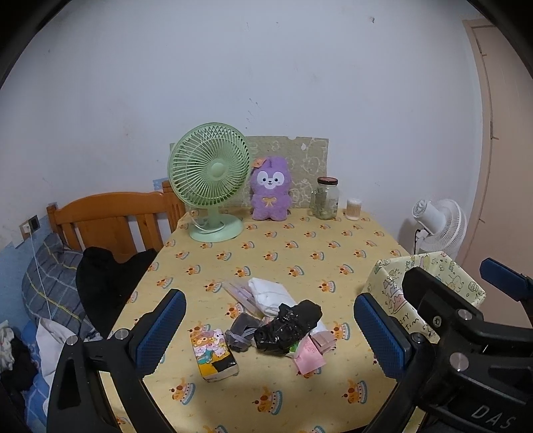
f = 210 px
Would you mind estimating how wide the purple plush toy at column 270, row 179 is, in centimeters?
12.7 cm.
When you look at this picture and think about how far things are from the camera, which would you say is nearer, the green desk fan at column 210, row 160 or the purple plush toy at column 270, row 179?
The green desk fan.
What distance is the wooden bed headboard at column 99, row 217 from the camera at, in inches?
28.5 in.
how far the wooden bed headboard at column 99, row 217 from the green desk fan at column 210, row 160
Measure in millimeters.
732 mm.
